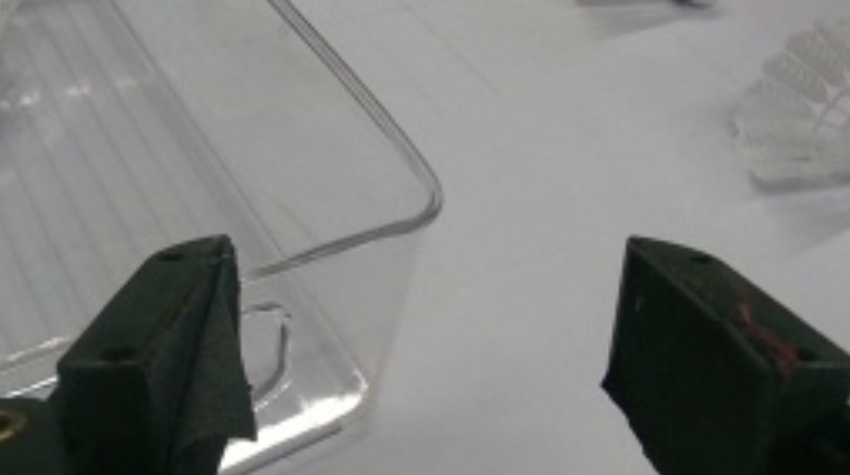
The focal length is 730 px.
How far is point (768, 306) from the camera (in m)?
0.09
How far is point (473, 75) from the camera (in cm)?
30.8
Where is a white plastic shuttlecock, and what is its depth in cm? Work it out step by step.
Pixel: (828, 125)
Opposite edges: (839, 172), (847, 22)
Size in the image = sqrt((847 - 839)**2 + (172 - 22)**2) = 150 px
Actual size ~ 5.7 cm
Distance from the camera = focal length * actual size / size in the image = 730 * 5.7 / 150 = 27.7 cm
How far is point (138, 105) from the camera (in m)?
0.26
